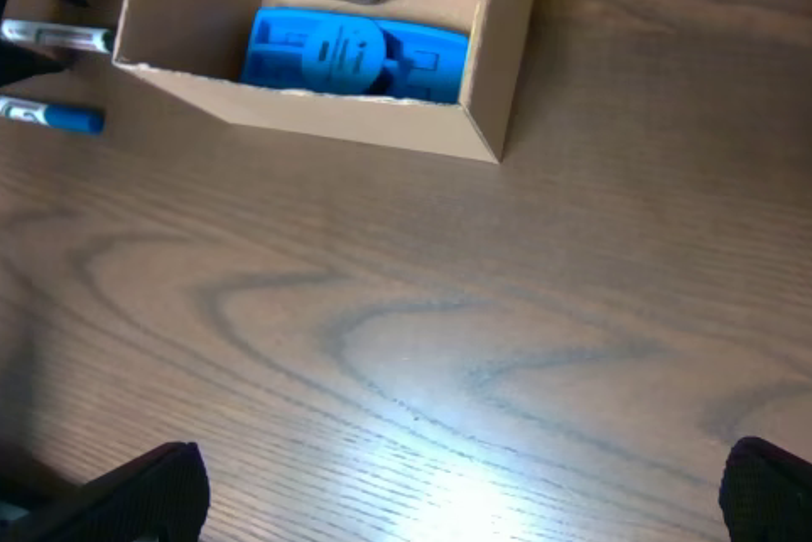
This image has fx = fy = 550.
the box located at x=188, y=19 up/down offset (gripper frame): Up by 79 millimeters.
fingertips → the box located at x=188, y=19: 332 millimeters.
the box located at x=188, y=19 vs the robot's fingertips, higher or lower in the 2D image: Higher.
